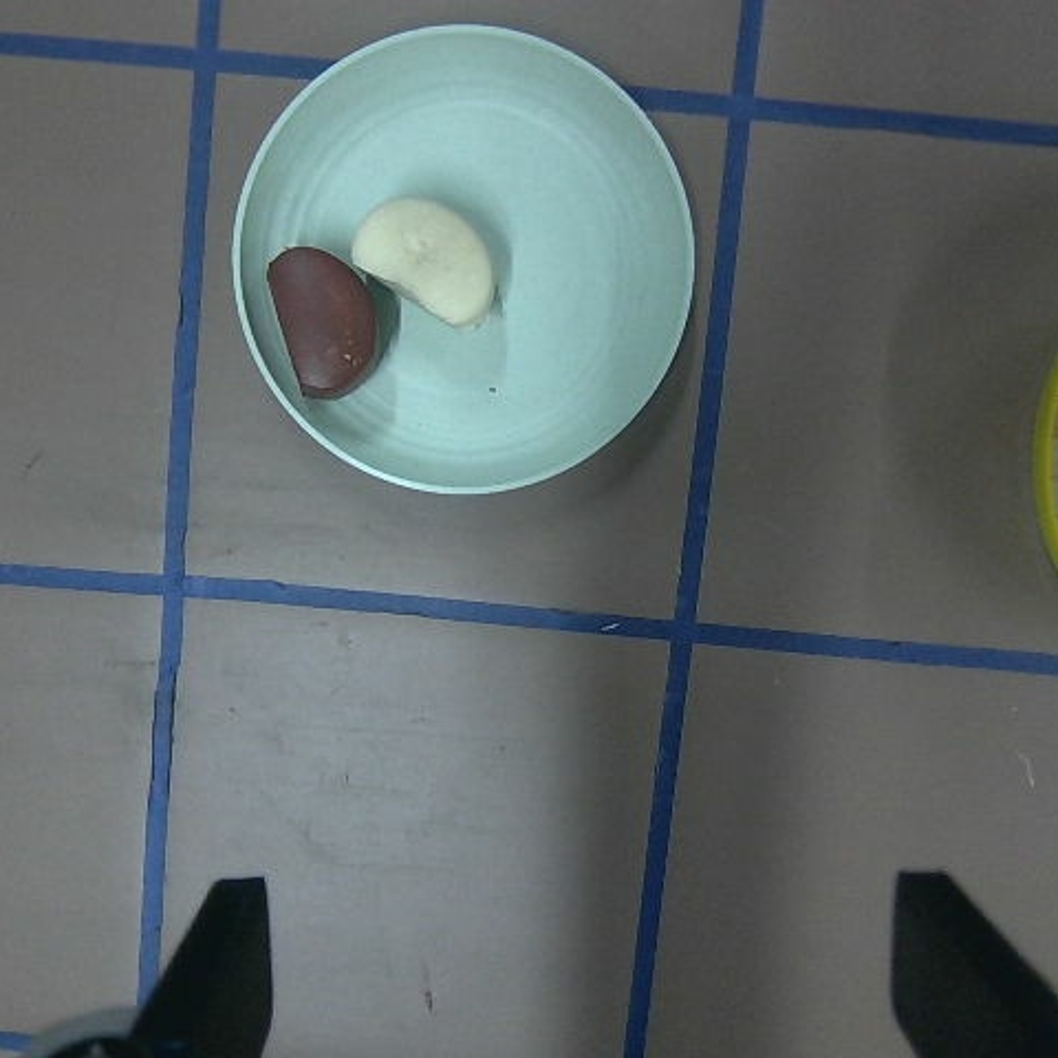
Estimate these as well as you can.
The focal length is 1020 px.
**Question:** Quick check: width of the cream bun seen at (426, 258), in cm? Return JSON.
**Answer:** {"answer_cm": 4.2}

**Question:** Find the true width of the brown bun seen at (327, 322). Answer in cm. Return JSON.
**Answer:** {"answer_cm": 4.1}

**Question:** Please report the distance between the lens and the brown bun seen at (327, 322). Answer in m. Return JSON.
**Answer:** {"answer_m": 0.429}

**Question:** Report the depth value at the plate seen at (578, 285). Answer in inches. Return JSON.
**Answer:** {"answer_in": 18.3}

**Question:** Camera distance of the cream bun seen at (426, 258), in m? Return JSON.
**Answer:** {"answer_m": 0.427}

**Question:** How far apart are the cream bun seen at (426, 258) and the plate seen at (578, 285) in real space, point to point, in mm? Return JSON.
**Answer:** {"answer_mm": 77}

